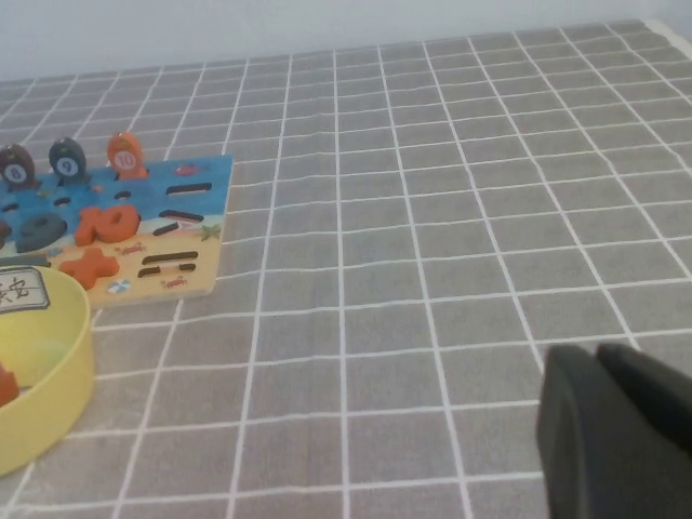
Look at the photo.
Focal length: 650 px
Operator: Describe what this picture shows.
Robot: A grey surface with a pale grid holds a colourful puzzle board with number pieces and a yellow round container at the left, with a dark, blurry object at the lower right.
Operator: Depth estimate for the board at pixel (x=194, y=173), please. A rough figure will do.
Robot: 0.51 metres
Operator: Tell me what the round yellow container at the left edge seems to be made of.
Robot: It seems to be made of plastic.
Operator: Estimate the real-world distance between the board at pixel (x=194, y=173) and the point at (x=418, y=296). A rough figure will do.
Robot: 0.23 metres
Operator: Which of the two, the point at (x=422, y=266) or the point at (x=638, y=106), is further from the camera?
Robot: The point at (x=638, y=106)
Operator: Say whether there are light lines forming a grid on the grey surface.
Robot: Yes, there are.
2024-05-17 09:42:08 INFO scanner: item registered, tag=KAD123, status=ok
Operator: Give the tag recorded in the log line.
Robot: The tag is KAD123.
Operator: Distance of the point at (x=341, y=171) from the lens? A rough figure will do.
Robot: 0.50 metres
